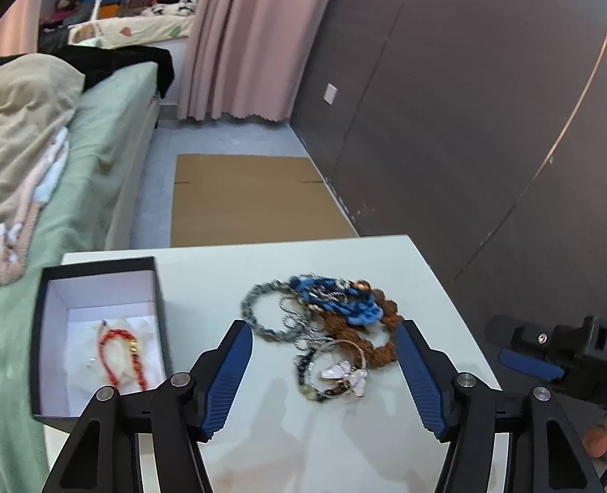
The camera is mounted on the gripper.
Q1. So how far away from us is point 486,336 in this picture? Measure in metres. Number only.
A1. 0.131

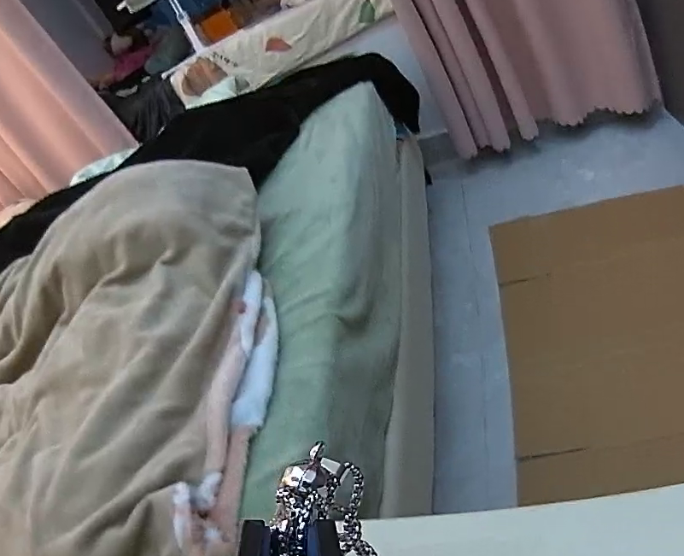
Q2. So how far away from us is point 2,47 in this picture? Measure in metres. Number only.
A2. 1.433

